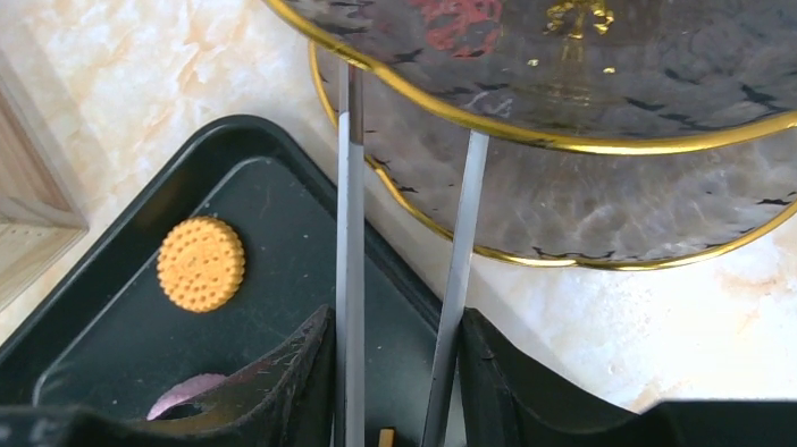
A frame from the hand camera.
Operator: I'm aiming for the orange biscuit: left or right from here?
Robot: left
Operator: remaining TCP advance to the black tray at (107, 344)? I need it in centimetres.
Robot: roughly 5.5 centimeters
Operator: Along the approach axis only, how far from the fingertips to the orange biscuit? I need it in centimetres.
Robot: roughly 7.5 centimeters
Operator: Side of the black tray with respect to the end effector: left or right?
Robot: left
